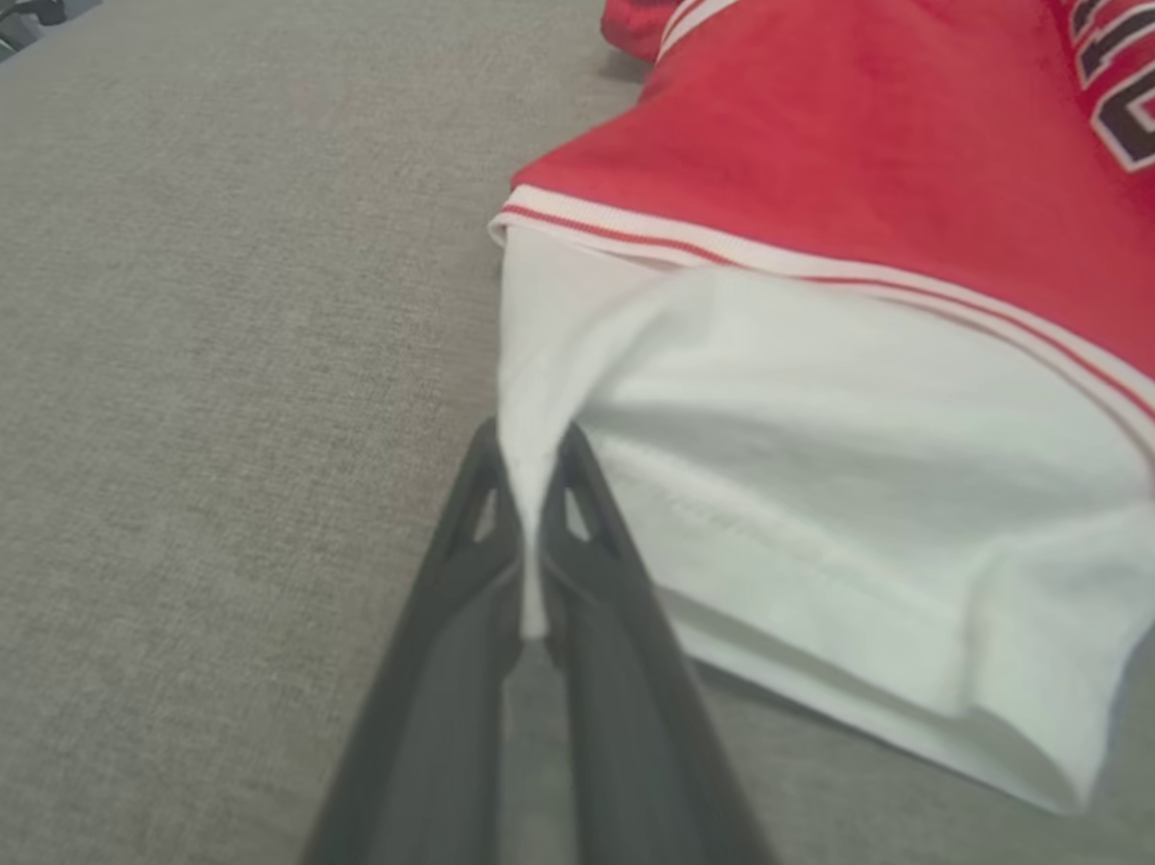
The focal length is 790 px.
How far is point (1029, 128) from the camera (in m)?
0.179
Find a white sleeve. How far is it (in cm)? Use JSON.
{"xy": [851, 493], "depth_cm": 12.1}
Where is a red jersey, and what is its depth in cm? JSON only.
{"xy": [963, 140], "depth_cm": 17.1}
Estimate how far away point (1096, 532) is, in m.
0.124
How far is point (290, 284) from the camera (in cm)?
18.4
